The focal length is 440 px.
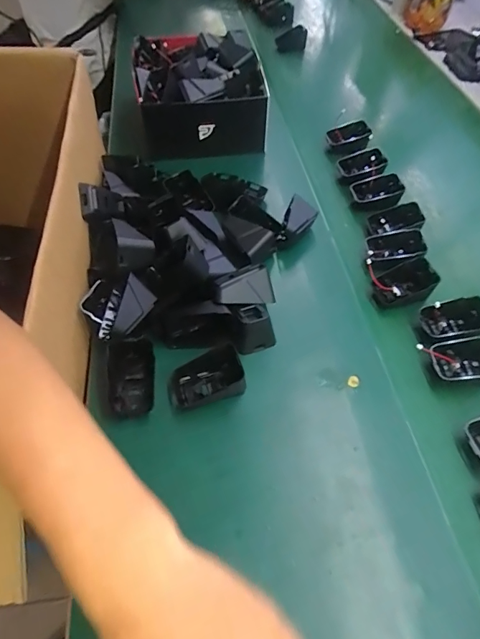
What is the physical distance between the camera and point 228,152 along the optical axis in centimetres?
68.2

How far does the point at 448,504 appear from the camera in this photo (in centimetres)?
37.3

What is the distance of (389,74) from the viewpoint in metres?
1.23

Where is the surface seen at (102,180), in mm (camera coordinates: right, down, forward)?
(-184, -188, 582)

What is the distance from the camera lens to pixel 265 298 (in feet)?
1.52

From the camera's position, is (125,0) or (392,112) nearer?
(125,0)

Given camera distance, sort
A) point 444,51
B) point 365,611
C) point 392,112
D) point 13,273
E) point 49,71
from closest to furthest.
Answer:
point 365,611 < point 49,71 < point 13,273 < point 444,51 < point 392,112

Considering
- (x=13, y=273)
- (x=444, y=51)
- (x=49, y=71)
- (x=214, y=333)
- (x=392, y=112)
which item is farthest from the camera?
(x=392, y=112)

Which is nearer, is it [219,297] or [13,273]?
[219,297]

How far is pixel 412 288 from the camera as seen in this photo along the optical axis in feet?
1.71

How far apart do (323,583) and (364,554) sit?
0.126ft

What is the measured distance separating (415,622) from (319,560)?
7.5 cm

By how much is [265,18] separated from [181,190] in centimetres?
84.8

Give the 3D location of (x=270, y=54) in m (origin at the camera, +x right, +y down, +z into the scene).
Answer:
(0.070, -0.624, 1.007)

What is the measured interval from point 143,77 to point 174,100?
67 millimetres

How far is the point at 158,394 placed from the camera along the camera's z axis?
405 mm

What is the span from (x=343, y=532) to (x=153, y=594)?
0.20 m

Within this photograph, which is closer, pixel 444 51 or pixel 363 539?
pixel 363 539

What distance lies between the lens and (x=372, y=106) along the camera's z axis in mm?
1302

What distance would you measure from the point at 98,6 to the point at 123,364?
100.1cm

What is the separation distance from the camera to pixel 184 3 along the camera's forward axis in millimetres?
1094

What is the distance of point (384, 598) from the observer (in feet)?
1.07

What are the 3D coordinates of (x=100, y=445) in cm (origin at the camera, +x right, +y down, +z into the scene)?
(-7.9, 7.1, 24.8)
